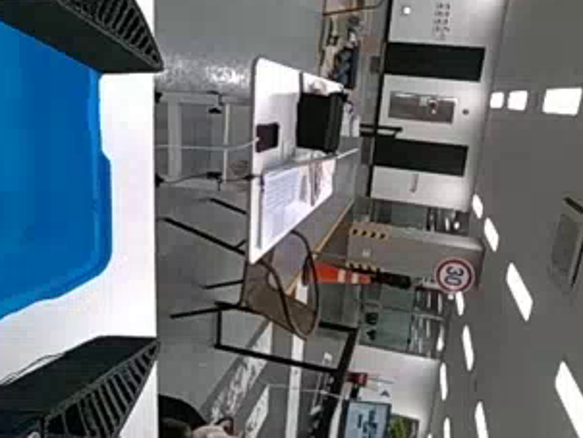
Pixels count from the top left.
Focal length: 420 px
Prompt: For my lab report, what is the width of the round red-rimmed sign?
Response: 43 centimeters

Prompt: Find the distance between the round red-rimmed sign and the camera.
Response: 496 centimeters

